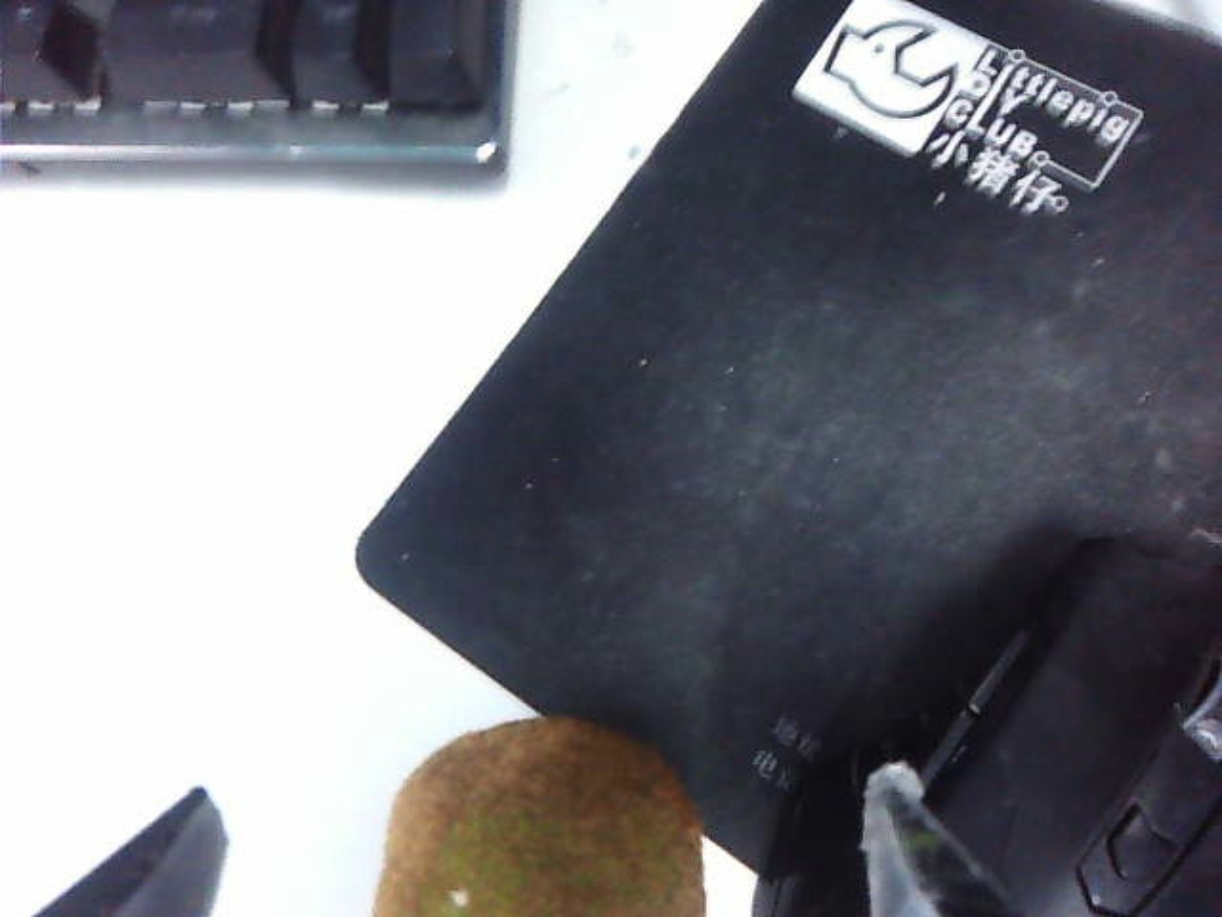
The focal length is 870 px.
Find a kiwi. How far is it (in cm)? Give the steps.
Location: (539, 820)
Edge pixels: (390, 817), (697, 817)
Apparent size = 697 - 390 = 307 px
True size: about 5.2 cm
Depth = focal length * true size / apparent size = 870 * 5.2 / 307 = 14.7 cm
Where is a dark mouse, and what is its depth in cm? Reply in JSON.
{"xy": [1091, 765], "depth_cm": 14.5}
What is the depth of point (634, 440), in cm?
19.5
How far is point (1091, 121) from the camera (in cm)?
20.6
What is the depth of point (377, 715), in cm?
18.6
